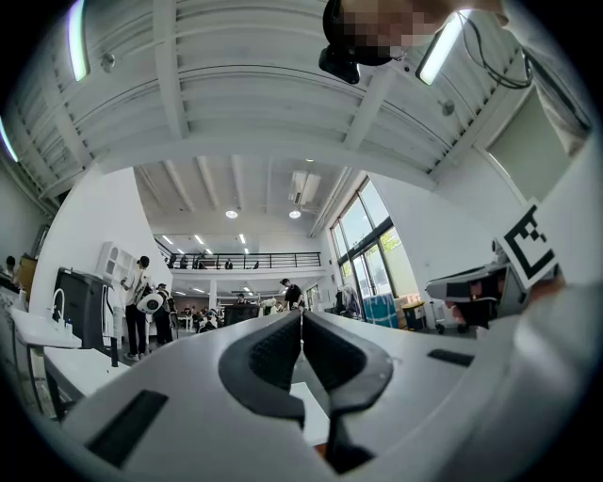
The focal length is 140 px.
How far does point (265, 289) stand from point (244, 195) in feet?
16.216

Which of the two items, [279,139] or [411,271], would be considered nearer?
[279,139]

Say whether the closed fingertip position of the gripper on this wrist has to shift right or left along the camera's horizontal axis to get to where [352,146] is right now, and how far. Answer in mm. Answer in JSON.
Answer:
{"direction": "right", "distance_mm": 607}

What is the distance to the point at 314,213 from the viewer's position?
6969 mm

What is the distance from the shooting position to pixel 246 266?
6.599 metres

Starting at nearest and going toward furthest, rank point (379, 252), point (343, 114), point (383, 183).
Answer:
point (343, 114), point (383, 183), point (379, 252)

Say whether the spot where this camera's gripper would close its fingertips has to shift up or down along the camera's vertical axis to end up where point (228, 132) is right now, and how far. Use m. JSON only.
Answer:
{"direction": "up", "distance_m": 1.219}

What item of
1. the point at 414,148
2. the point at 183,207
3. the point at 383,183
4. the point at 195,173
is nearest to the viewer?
the point at 414,148

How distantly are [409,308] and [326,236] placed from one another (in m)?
5.144

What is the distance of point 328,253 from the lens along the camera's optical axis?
22.608 feet

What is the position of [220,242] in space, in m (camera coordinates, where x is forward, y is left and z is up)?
(6.591, 4.083, -0.080)

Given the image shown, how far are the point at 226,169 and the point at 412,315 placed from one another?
24.521 feet

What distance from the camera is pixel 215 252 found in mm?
6479

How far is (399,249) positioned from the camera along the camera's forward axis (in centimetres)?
338.6

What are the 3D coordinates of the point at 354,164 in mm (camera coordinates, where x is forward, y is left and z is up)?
(1625, -677, 977)

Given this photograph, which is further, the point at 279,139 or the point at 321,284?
the point at 321,284

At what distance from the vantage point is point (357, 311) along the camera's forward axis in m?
4.664

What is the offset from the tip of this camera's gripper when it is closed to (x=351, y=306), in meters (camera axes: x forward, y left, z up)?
(4.694, -1.843, -2.362)

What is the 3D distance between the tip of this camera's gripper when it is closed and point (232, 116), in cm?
186.7

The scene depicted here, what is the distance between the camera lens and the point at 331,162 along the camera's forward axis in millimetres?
1586

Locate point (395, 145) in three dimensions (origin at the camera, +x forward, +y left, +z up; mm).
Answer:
(1607, -1350, 1378)

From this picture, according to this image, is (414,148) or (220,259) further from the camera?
(220,259)

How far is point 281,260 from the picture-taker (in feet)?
22.861

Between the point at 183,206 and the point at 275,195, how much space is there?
16.126ft

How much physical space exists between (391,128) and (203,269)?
7.822 meters

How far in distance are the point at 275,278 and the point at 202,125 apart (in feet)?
20.325

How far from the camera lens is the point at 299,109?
119.2cm
